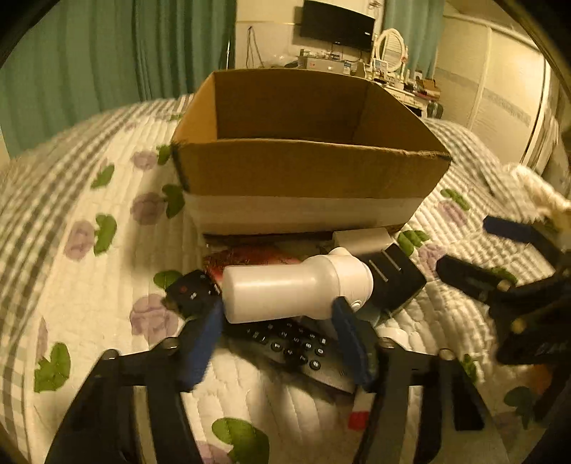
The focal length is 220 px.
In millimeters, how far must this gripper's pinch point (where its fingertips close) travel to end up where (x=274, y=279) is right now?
20

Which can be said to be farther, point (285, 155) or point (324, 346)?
point (324, 346)

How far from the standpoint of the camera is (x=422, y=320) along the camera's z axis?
16.3 cm

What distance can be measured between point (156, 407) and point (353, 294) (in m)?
0.117

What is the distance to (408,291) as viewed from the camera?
13.2 centimetres

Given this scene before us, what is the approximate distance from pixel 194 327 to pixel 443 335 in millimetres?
210

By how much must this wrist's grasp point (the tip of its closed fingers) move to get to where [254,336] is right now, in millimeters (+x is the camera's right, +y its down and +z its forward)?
(-14, 25, 5)

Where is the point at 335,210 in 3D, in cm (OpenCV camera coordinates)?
(4.4, -2.5, 15.9)

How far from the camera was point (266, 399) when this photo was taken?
11.5cm

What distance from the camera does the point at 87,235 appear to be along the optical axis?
15.4cm

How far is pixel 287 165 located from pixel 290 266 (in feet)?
0.193

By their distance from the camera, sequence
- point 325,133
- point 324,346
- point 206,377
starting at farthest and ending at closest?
1. point 325,133
2. point 324,346
3. point 206,377

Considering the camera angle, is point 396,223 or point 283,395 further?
point 396,223

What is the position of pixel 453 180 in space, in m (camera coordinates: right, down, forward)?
(0.277, -0.101, 0.252)

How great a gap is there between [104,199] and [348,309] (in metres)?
0.257

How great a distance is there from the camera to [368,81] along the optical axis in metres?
0.220

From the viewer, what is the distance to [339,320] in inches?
3.98

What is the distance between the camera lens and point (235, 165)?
0.383 ft

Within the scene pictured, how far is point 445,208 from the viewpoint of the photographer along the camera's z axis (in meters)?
0.233

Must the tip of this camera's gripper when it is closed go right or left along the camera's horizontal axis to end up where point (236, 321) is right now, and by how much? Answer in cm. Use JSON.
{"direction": "left", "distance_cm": 2.2}

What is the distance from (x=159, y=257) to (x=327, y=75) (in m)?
0.287

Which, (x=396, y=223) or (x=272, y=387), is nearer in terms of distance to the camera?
(x=272, y=387)

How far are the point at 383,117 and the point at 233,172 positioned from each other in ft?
0.752

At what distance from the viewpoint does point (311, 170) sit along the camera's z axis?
0.124 metres

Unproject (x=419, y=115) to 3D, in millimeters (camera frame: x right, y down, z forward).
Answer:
(1479, -1338, 1636)

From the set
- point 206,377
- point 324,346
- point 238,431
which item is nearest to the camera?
point 238,431

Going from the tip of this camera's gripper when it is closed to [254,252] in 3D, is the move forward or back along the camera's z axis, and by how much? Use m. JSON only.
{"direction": "forward", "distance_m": 0.057}
